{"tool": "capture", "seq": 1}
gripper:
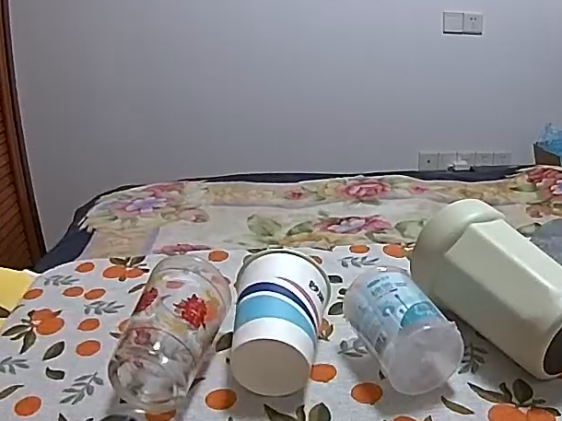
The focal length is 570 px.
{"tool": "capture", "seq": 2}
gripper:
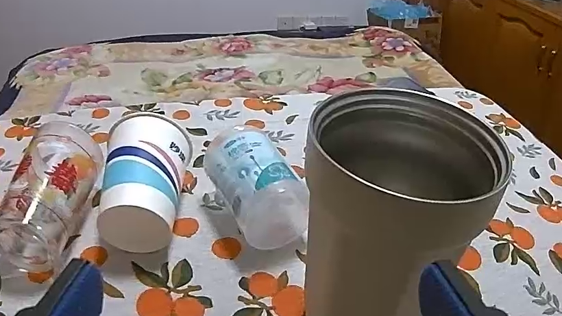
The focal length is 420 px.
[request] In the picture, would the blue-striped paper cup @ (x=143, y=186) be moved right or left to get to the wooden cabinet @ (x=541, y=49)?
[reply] right
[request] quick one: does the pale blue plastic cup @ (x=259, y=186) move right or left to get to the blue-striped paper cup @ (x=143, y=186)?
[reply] left
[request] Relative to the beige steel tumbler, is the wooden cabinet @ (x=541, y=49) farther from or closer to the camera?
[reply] farther
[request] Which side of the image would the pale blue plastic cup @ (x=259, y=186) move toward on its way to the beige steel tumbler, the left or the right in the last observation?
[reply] right
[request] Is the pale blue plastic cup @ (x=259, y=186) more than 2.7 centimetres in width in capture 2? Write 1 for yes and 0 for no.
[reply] 1
